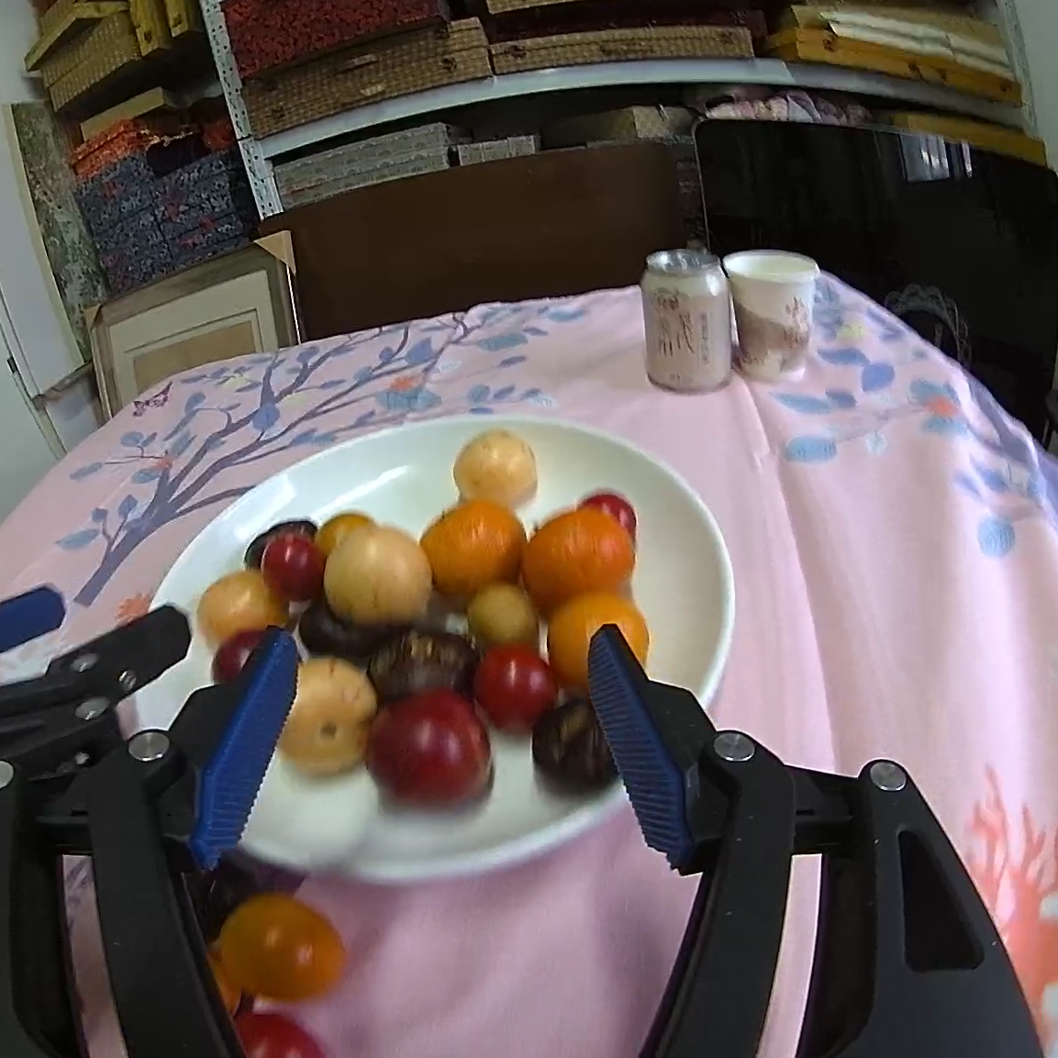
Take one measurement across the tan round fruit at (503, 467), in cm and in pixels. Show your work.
Actual size ≈ 4.3 cm
Endpoints: (456, 458), (537, 475)
Size in pixels = √((537 − 456)² + (475 − 458)²) = 83 px
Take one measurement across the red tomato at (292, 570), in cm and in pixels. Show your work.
Actual size ≈ 2.8 cm
Endpoints: (289, 599), (296, 533)
Size in pixels = √((296 − 289)² + (599 − 533)²) = 66 px
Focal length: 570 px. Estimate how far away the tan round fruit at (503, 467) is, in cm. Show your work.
Depth = focal length × actual size / size in pixels = 570 × 4.3 / 83 = 29.5 cm
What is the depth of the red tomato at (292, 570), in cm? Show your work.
Depth = focal length × actual size / size in pixels = 570 × 2.8 / 66 = 24.2 cm
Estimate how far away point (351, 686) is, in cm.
18.1
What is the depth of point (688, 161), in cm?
88.4
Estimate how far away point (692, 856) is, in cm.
6.0
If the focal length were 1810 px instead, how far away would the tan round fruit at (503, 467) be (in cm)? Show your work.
Depth = focal length × actual size / size in pixels = 1810 × 4.3 / 83 = 93.8 cm
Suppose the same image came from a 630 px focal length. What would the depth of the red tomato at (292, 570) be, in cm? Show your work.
Depth = focal length × actual size / size in pixels = 630 × 2.8 / 66 = 26.7 cm
